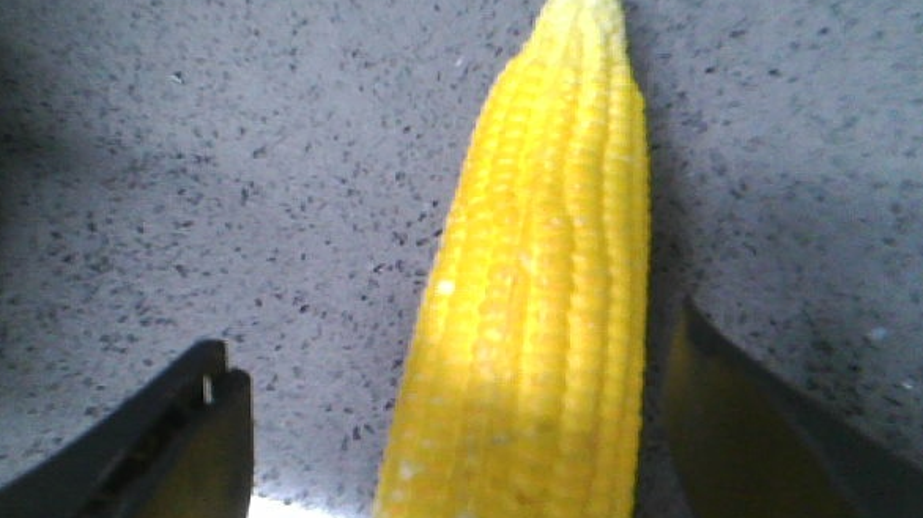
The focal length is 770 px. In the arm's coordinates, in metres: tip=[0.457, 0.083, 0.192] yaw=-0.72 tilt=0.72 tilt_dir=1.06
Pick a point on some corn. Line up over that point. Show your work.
Corn: pixel (507, 473)
Where the gripper would land: (491, 405)
Error right in the picture ≈ 0.003 m
Error up in the picture ≈ -0.012 m
Picture right, in the arm's axes = (cos(yaw), sin(yaw)) = (cos(-0.72), sin(-0.72)) = (0.752, -0.659)
Picture up, in the arm's axes = (-sin(yaw), cos(yaw)) = (0.659, 0.752)
Move = error right × picture right + error up × picture up = 0.003 × (0.752, -0.659) + (-0.012) × (0.659, 0.752) = (-0.006, -0.011) m
Goal = tip + move = (0.457, 0.083) + (-0.006, -0.011) = (0.451, 0.072) m
Distance to move = √((-0.006)² + (-0.011)²) = 0.013 m
Lined up before moving (within 0.02 m)? 0.013 < 0.02, so yes
